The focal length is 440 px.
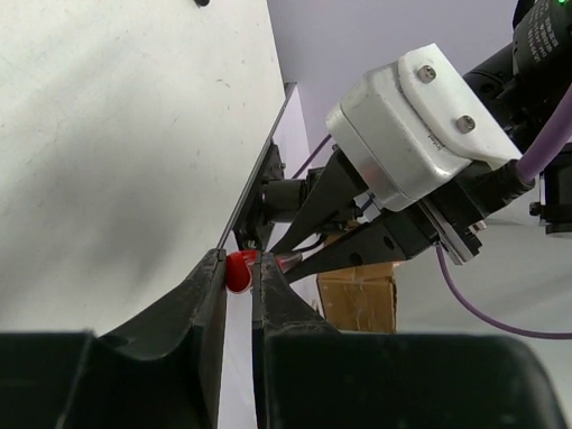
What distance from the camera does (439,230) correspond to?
0.654 feet

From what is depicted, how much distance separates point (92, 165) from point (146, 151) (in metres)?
0.069

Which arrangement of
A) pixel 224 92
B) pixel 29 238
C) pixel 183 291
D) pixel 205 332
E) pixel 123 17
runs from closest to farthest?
1. pixel 205 332
2. pixel 183 291
3. pixel 29 238
4. pixel 123 17
5. pixel 224 92

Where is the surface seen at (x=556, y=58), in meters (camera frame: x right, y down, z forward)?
(0.105, -0.060, 0.176)

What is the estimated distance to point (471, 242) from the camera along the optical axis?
0.200 metres

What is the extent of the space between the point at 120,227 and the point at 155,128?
96 millimetres

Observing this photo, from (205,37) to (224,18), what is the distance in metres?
0.066

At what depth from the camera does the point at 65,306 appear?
0.277m

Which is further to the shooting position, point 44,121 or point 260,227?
point 260,227

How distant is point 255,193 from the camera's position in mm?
598

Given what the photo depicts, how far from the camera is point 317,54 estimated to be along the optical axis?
76.7 cm

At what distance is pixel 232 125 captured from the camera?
1.777ft

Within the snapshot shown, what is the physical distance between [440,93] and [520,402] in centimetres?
12.2

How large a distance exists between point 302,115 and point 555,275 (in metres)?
0.694

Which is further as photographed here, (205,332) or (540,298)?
(540,298)

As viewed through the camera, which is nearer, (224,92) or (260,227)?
(224,92)

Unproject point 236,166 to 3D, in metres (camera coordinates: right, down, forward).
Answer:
(-0.063, -0.060, 0.551)

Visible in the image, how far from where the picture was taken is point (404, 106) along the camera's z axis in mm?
134

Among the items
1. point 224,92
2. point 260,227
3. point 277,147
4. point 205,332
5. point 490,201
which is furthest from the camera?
point 277,147

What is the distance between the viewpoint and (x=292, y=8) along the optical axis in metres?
0.717

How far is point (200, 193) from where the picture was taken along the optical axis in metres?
0.458

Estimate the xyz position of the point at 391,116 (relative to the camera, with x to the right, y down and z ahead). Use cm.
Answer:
(3.1, -2.9, 13.2)

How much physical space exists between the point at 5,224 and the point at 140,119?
152 mm
